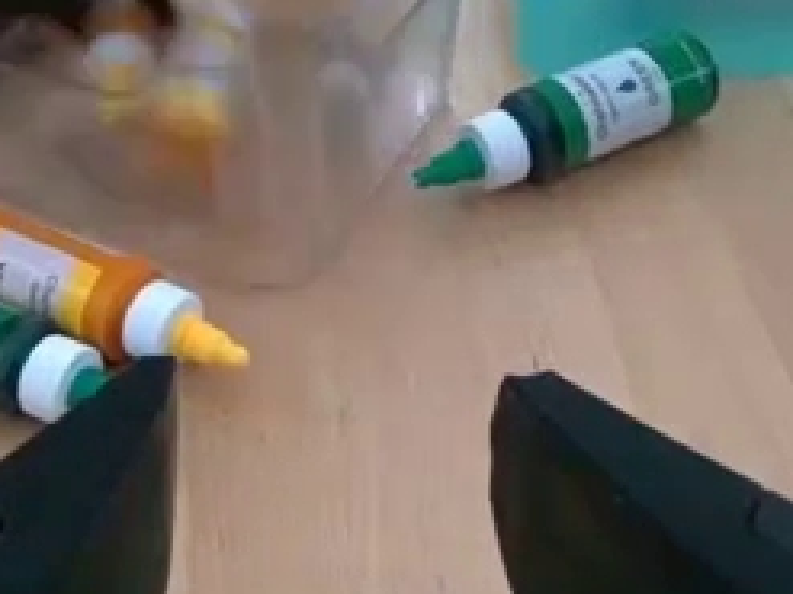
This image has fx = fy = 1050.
Question: More than 6 cm wide: is that true of the green-capped bottle at column 618, row 101?
a. Yes b. No
Answer: b

Question: Work out how far the orange bottle at column 17, row 261 is from the camera's viewpoint.
a. 23 cm b. 36 cm
Answer: b

Question: Longest visible extent of the green-capped bottle at column 618, row 101?
a. 8 cm b. 12 cm
Answer: b

Question: What distance is the green-capped bottle at column 618, row 101 from the camera at?
a. 21 cm b. 38 cm c. 11 cm
Answer: b

